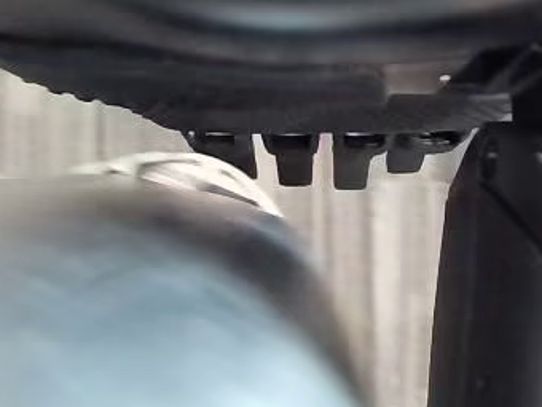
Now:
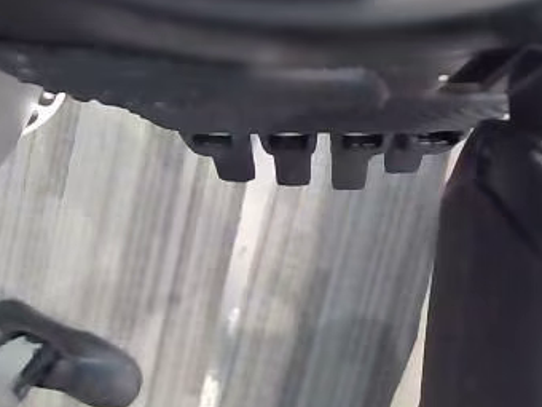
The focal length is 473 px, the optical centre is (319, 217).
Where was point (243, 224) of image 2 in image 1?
[378, 321]
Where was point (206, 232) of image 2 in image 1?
[346, 335]
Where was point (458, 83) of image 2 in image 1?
on the gripper
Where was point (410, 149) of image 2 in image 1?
on the gripper
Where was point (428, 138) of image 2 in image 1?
on the gripper
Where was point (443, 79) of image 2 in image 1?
on the gripper
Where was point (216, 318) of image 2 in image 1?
out of view
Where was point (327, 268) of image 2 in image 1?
hidden
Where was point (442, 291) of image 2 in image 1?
on the gripper
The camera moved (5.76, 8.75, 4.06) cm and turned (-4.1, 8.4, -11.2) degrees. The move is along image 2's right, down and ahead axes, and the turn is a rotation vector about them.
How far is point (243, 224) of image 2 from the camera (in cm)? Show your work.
Match in image 1: (378, 321)
Lens distortion: small
With the camera's turn undone = (378, 321) rotated by (4.1, -8.4, 11.2) degrees = (291, 288)
Shift in y = 288 - 224 = 64 px
Pixels from centre = 288 - 217 = 71 px
Depth = (focal length × move down - pixels from centre × move ahead) / shift = (473 × 8.75 - 71 × 4.06) / 64 = (4138.75 - 288.26) / 64 = 3850.49 / 64 = 60.2 cm
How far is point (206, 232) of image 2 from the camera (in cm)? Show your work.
Match in image 1: (346, 335)
Lens distortion: small
With the camera's turn undone = (346, 335) rotated by (4.1, -8.4, 11.2) degrees = (257, 297)
Shift in y = 297 - 232 = 65 px
Pixels from centre = 297 - 217 = 80 px
Depth = (focal length × move down - pixels from centre × move ahead) / shift = (473 × 8.75 - 80 × 4.06) / 65 = (4138.75 - 324.8) / 65 = 3813.95 / 65 = 58.7 cm
